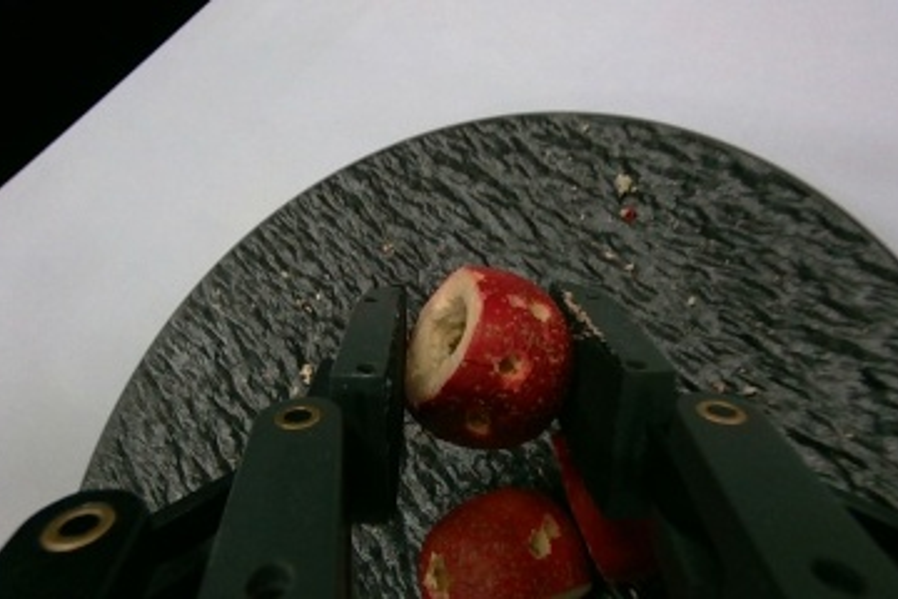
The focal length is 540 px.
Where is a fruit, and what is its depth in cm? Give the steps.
Position in the image: (487, 370)
Endpoints: (468, 444), (511, 272)
Apparent size = sqrt((511 - 468)^2 + (444 - 272)^2) = 177 px
Physical size ≈ 2.8 cm
Distance = focal length * physical size / apparent size = 540 * 2.8 / 177 = 8.5 cm
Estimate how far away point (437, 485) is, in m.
0.13
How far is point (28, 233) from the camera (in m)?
0.32
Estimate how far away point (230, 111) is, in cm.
30.6
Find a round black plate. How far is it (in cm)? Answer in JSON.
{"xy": [784, 310], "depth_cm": 11.0}
